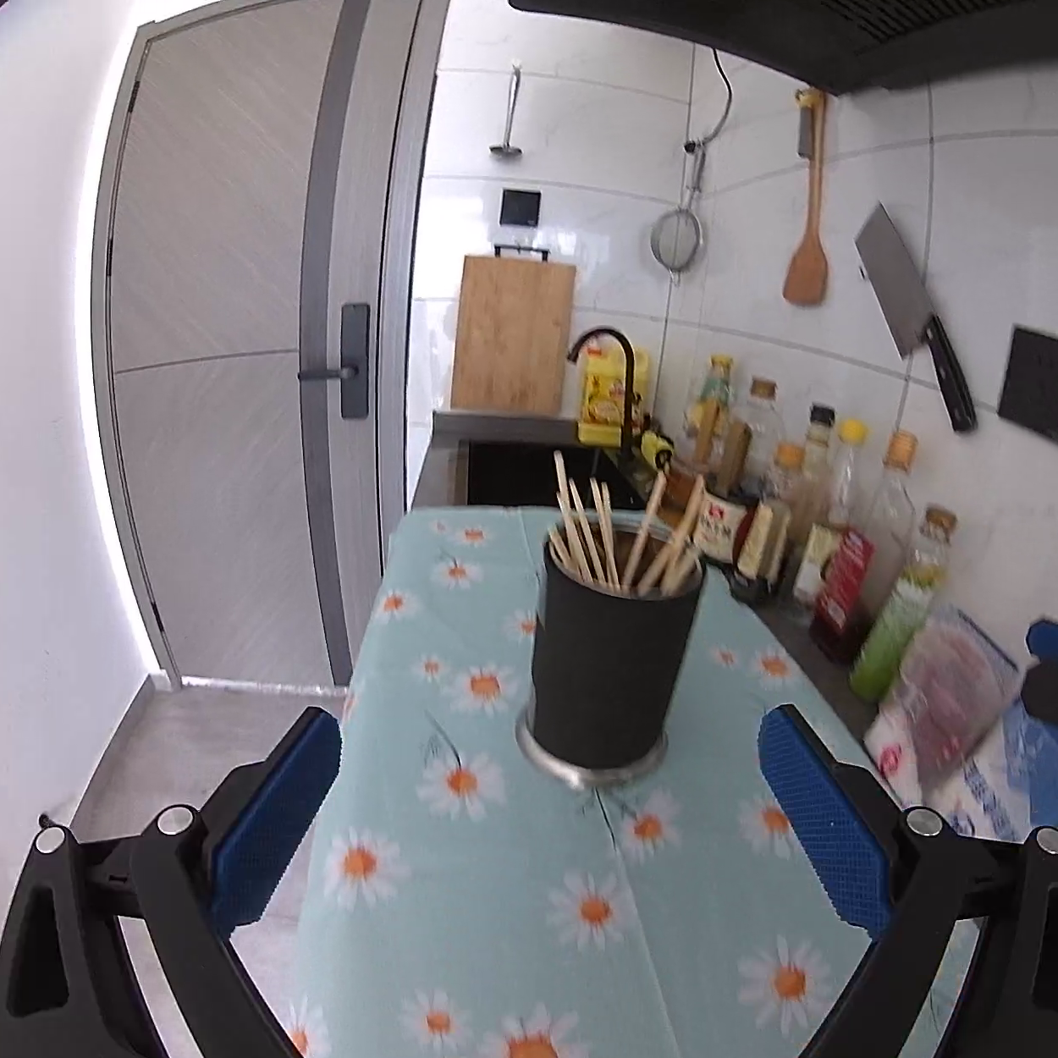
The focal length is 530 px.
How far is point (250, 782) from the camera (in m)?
0.075
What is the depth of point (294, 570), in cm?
133.0
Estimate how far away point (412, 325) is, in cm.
107.2
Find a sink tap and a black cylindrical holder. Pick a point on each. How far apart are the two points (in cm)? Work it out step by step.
Sink tap: pixel (603, 330), depth ≈ 95.7 cm
Black cylindrical holder: pixel (608, 651), depth ≈ 30.6 cm
Gap in the image plane ≈ 52.0 cm
Depth gap = 95.7 − 30.6 = 65.1 cm
Distance = √(gap in the image plane² + depth gap²) = √(52.0² + 65.1²) = 83.3 cm
